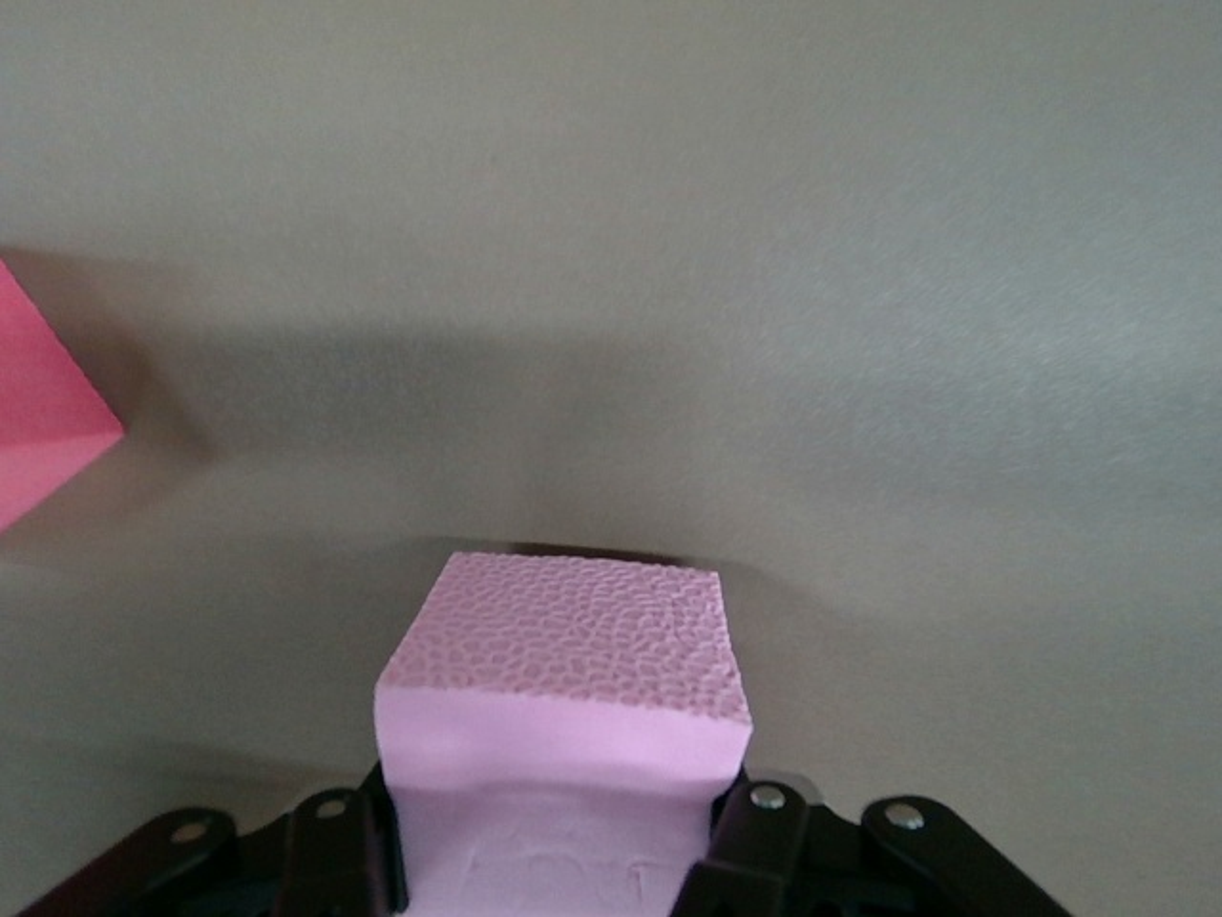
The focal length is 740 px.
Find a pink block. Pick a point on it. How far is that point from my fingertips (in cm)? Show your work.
Where the fingertips would meet: at (567, 730), depth ≈ 16.4 cm
Pink block: at (562, 717), depth ≈ 12.0 cm
Forward = object depth − fingertip depth = 12.0 − 16.4 = -4.4 cm
Right of the fingertips ≈ 0.2 cm
Down from the fingertips ≈ -1.8 cm
Total distance = √(forward² + right² + down²) = √((-4.4)² + 0.2² + (-1.8)²) = 4.8 cm
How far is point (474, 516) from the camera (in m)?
0.187
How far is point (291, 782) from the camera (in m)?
0.201
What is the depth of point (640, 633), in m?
0.143
